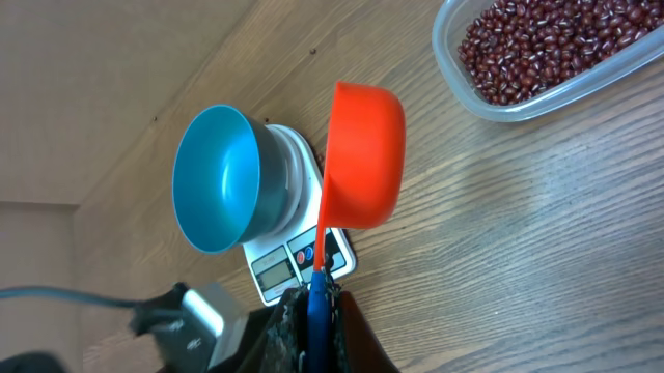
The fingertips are 245 millimetres off the work surface.
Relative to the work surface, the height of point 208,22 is 34 millimetres.
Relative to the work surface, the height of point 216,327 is 189 millimetres.
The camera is 323 millimetres above the work surface.
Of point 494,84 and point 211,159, point 494,84 is lower.
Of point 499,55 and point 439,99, point 439,99 is lower.
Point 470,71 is 40 millimetres above the work surface.
